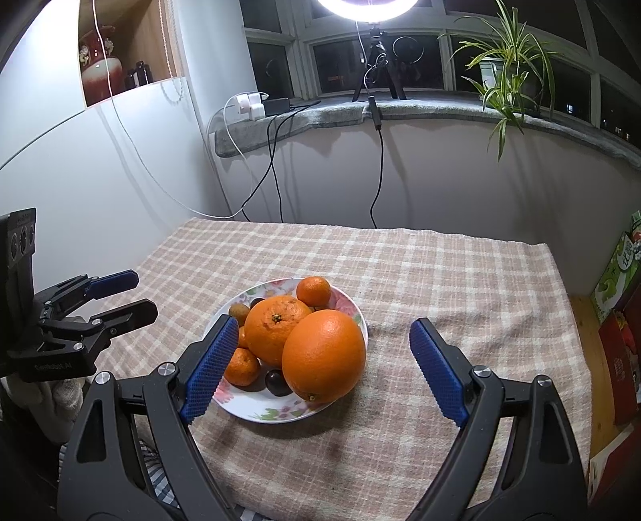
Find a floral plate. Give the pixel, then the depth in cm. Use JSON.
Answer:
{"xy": [280, 414], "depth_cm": 17.0}

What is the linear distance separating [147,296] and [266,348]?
0.32 meters

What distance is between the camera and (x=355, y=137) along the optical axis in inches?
18.57

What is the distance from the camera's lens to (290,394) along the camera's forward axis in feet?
0.68

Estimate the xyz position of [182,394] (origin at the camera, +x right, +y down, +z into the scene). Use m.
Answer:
(-0.046, 0.046, 0.061)

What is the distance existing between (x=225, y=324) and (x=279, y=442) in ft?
0.51

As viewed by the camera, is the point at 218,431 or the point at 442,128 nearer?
the point at 218,431

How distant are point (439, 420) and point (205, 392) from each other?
0.20 metres

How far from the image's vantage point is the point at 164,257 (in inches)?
18.49

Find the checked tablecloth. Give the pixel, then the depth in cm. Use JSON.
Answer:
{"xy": [460, 272], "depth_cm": 30.0}

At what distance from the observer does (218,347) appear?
90mm

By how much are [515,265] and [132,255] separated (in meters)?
0.75

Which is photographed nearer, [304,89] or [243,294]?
[243,294]

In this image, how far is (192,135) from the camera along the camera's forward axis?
56.4 centimetres

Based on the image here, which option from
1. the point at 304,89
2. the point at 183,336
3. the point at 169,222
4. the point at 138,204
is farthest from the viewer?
the point at 304,89

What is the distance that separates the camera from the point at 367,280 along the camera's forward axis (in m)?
0.33

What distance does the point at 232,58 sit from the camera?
1.947 ft

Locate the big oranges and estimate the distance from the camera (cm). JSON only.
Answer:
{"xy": [276, 328], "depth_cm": 21.1}

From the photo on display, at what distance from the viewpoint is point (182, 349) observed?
27.2 cm

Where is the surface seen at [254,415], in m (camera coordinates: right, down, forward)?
(-0.057, 0.136, 0.170)
